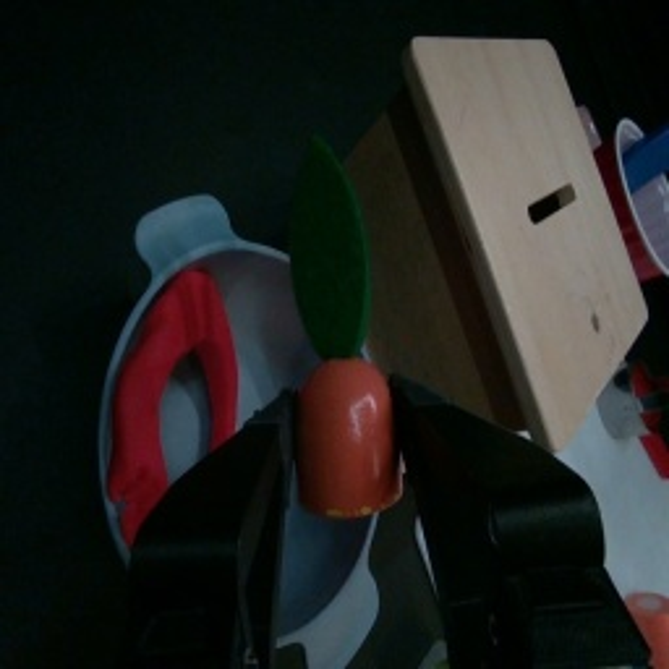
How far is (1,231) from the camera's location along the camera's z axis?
0.195 metres

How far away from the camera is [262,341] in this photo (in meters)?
0.234

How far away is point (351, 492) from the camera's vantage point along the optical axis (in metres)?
0.117

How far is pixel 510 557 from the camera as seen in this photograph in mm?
71

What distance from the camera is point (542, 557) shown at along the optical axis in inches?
2.81

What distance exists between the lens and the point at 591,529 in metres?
0.072

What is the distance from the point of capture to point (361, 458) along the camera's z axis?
11.7 centimetres
